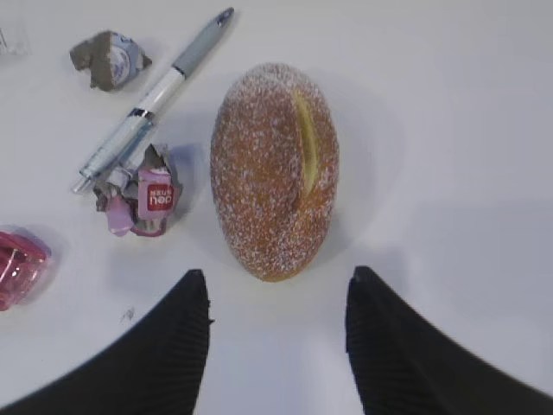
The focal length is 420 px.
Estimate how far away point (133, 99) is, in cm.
26.5
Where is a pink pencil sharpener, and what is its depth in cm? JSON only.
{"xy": [23, 259], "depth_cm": 22.8}
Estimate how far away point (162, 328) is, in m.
0.086
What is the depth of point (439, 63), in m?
0.257
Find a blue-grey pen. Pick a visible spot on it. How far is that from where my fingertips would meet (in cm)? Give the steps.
Where the fingertips would meet: at (274, 280), depth: about 12.1 cm
Blue-grey pen: at (127, 140), depth: about 25.0 cm
Forward = object depth - fingertip depth = 25.0 - 12.1 = 12.9 cm
Right of the fingertips: about -8.7 cm
Down from the fingertips: about -5.5 cm
Straight-line distance = sqrt(forward^2 + right^2 + down^2) = sqrt(12.9^2 + (-8.7)^2 + (-5.5)^2) = 16.5 cm
